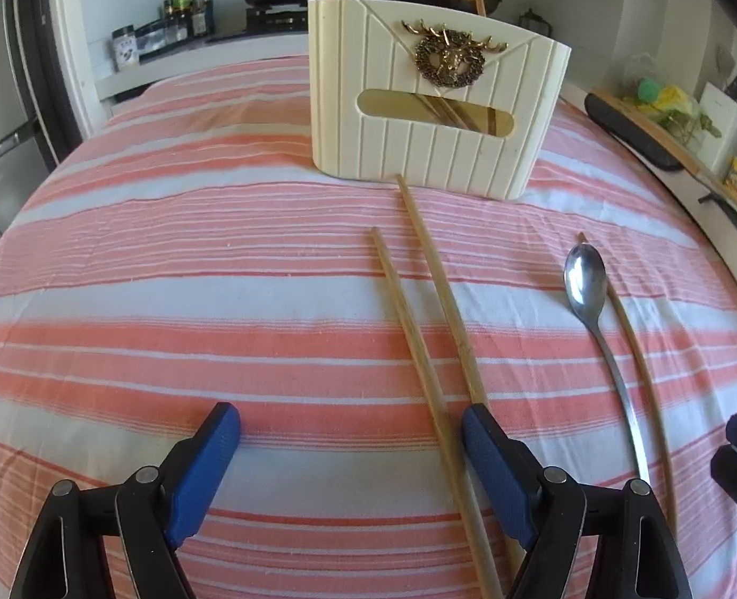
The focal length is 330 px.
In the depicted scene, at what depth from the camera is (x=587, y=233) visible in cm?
21.0

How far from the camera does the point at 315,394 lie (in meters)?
0.121

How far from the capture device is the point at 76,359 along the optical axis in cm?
11.4

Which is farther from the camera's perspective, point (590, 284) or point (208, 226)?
point (208, 226)

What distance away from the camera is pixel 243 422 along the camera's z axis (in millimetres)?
110

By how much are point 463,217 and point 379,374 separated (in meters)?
0.120

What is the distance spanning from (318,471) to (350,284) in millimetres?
87

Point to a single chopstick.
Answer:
(639,352)

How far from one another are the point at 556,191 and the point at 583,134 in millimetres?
271

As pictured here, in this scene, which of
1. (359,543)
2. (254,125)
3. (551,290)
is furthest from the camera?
(254,125)

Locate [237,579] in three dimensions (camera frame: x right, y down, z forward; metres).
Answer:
(-0.043, 0.094, 0.073)

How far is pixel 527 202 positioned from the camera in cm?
22.1

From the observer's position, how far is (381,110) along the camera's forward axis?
0.176m

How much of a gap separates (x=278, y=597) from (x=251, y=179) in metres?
0.234

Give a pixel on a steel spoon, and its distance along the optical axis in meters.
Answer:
(590, 309), 0.154 meters

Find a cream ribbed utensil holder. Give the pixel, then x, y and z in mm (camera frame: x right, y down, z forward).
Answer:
(436,107), at (42, -115, 170)

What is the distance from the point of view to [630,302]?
17.0 centimetres

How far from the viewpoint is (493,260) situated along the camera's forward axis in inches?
6.93

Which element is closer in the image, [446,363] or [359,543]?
[359,543]

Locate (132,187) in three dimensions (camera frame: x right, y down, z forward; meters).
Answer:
(-0.187, -0.094, 0.203)
